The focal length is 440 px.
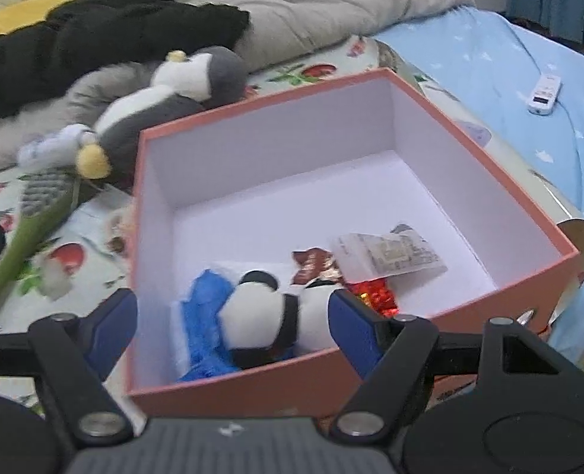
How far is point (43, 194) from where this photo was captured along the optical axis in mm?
558

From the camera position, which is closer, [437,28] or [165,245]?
[165,245]

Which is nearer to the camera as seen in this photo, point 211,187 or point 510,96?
point 211,187

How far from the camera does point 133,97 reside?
0.588 meters

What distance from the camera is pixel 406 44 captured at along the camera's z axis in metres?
0.817

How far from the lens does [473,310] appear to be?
25.5 cm

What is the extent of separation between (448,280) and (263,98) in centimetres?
28.5

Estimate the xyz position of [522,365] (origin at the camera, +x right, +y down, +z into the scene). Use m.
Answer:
(0.048, 0.027, 0.080)

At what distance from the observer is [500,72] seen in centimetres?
68.6

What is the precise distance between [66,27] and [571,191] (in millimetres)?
927

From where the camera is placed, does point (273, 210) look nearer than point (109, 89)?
Yes

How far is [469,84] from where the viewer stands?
671 millimetres

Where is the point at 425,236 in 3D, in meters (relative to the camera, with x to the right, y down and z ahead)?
(0.142, 0.002, 0.454)

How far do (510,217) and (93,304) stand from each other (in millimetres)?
430

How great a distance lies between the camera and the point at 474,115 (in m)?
0.442

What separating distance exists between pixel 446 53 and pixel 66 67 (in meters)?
0.744

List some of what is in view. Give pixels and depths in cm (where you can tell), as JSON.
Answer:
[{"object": "orange box", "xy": [451, 300]}, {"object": "white packet", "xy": [389, 253], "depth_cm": 39.8}, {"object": "panda plush", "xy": [264, 311], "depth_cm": 33.5}]

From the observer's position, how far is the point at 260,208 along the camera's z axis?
0.528m
